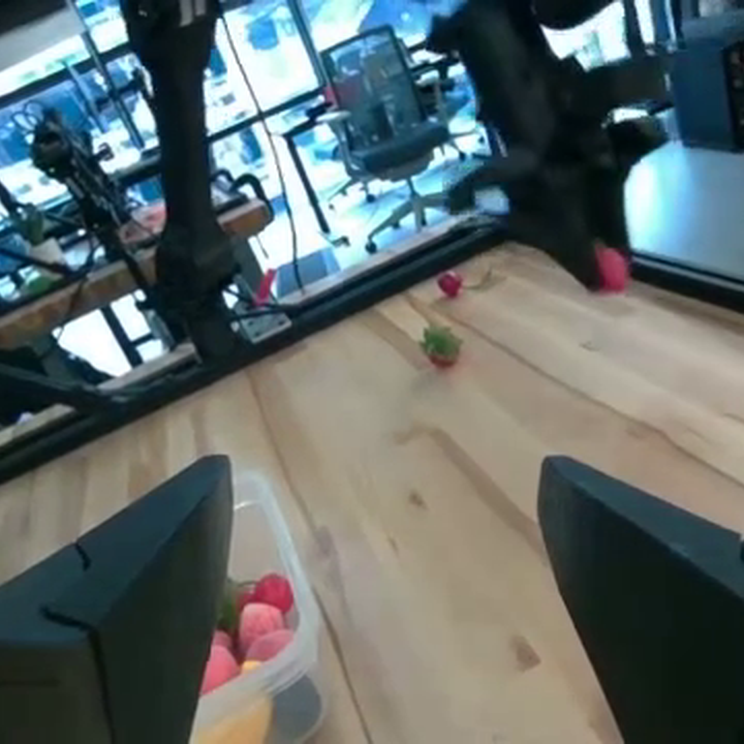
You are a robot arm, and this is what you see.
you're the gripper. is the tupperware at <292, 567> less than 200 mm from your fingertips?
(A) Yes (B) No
(B) No
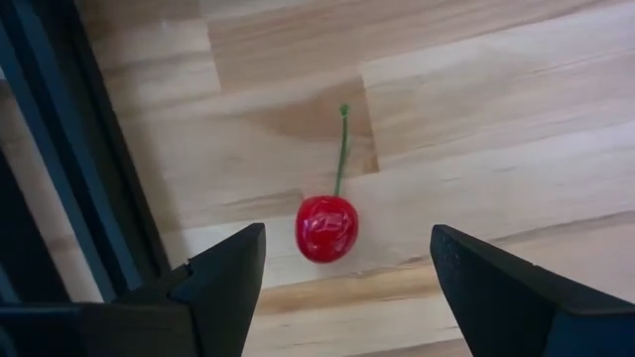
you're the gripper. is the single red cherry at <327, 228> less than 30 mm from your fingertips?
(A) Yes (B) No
(A) Yes
